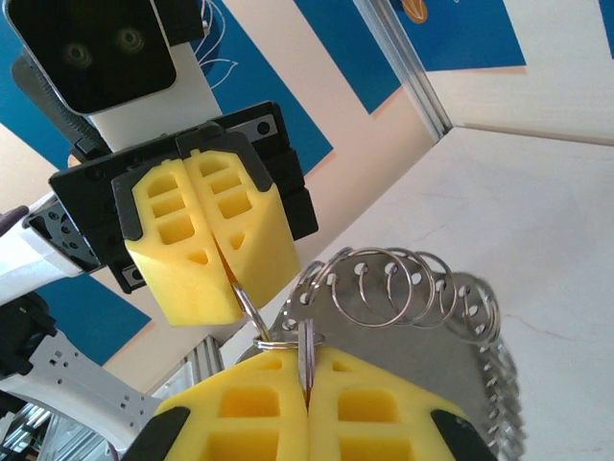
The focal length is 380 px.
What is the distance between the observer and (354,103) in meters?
0.80

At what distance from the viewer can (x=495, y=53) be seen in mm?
608

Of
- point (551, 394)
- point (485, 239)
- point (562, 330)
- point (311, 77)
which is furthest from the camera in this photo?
point (311, 77)

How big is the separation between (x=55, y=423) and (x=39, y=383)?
847 mm

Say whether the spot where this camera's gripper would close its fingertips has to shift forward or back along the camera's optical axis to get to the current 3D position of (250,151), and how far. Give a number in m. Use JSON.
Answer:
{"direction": "forward", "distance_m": 0.044}

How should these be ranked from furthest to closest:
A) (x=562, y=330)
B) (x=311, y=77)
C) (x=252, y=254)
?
(x=311, y=77), (x=562, y=330), (x=252, y=254)

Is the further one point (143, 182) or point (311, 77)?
point (311, 77)

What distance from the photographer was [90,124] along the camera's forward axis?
224 millimetres

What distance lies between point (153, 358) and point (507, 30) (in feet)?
3.00

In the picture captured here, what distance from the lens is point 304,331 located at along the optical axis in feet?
0.29

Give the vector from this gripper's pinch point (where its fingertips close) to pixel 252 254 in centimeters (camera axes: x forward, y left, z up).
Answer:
(1.5, 1.6, 2.7)

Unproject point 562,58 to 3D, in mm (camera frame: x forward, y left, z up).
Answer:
(518, -358, 239)

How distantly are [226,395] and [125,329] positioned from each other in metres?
0.84

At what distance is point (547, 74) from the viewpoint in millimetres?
557

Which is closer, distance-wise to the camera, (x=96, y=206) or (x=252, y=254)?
(x=252, y=254)

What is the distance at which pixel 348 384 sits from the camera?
72mm

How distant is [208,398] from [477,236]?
0.59 m

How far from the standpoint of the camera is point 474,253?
56.2cm

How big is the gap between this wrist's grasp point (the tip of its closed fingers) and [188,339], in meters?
0.84

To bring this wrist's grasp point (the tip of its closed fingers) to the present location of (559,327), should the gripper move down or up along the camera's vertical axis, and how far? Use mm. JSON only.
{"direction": "down", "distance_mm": 75}

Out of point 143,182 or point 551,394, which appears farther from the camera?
point 551,394

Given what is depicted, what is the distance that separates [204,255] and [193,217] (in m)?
0.01

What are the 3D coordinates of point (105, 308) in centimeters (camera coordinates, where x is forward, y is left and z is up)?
(76.8, 41.0, -16.0)

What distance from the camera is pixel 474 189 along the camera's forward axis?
0.66 meters

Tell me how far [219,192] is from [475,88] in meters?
0.72

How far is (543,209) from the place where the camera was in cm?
53.6

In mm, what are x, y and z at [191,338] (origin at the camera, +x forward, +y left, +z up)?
(859, 260, -247)
